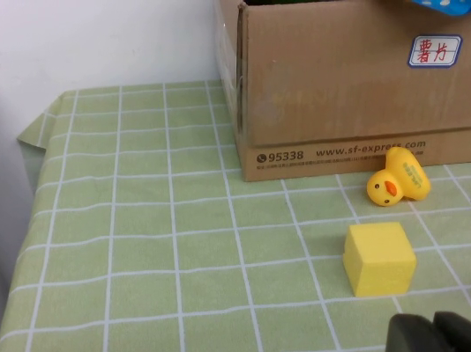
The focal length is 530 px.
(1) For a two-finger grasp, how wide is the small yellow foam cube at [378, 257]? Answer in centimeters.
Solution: Around 5.2 centimeters
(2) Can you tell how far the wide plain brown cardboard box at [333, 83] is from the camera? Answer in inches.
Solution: Around 16.2 inches
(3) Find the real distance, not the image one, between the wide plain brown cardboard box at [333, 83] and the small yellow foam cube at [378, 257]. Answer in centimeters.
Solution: Around 14.5 centimeters
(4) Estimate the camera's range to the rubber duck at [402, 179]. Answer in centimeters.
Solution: Around 42.7 centimeters
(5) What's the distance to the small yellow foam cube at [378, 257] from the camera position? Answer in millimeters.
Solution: Around 350 millimeters
